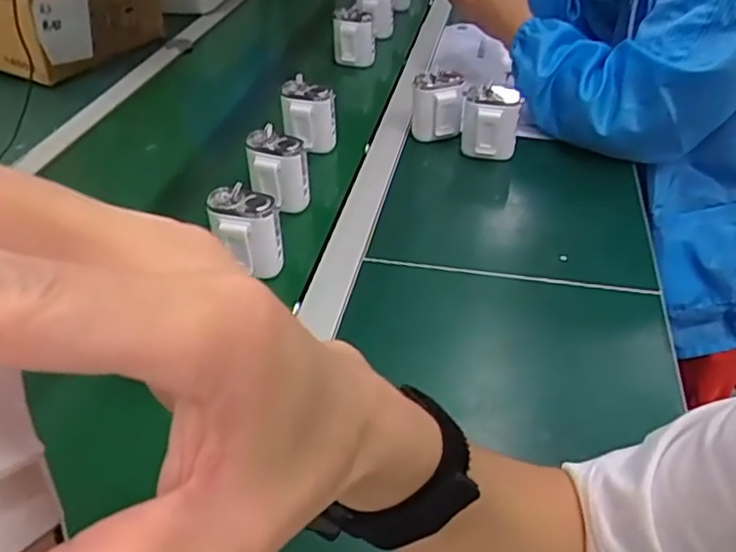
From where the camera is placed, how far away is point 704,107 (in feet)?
2.422

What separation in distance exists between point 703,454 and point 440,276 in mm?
392

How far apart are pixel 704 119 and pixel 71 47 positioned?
94.2 cm

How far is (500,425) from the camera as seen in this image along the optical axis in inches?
20.10

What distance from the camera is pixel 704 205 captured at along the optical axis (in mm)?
869

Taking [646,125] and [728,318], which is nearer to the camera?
[646,125]

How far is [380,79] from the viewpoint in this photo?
1.294m

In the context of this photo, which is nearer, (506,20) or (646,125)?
(646,125)

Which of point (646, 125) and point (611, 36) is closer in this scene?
point (646, 125)

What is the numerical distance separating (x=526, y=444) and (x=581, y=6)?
2.685 feet

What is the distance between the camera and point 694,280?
2.927ft

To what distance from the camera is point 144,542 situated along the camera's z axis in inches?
5.17

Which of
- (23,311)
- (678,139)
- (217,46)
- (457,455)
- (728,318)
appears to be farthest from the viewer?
(217,46)

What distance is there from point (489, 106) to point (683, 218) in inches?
12.17

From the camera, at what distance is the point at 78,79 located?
3.567 feet

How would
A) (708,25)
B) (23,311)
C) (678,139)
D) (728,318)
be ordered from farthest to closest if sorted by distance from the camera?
(728,318)
(678,139)
(708,25)
(23,311)

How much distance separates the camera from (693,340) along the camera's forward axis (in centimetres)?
96.1

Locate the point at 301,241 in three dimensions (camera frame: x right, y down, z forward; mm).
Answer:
(-83, -43, 803)

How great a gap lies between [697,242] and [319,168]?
515mm

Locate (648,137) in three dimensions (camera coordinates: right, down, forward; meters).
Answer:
(0.333, -0.165, 0.771)

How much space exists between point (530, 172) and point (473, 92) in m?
0.125

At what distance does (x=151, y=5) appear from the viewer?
1217 mm

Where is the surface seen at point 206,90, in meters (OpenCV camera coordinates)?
(-0.304, -0.349, 1.219)
